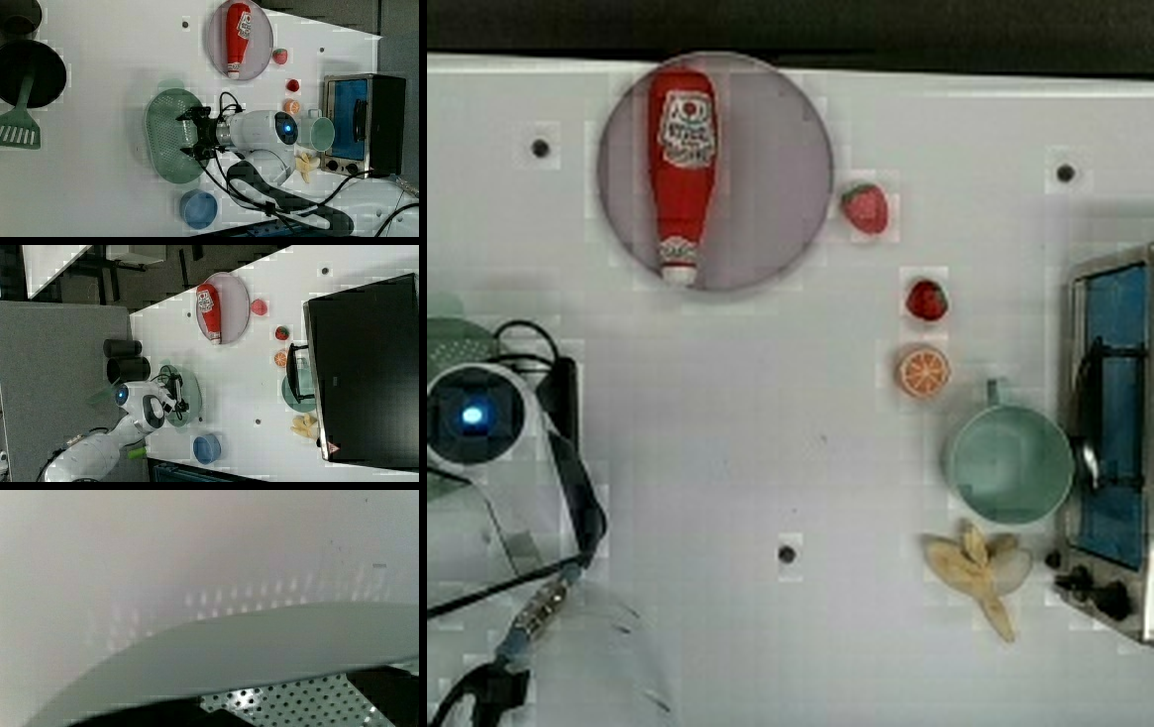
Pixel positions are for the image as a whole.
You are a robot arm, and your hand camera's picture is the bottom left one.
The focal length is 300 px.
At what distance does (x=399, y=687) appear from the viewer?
12.8 centimetres

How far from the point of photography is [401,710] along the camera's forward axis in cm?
12.5

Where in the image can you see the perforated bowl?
(295,702)

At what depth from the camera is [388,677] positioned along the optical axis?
13.6 centimetres
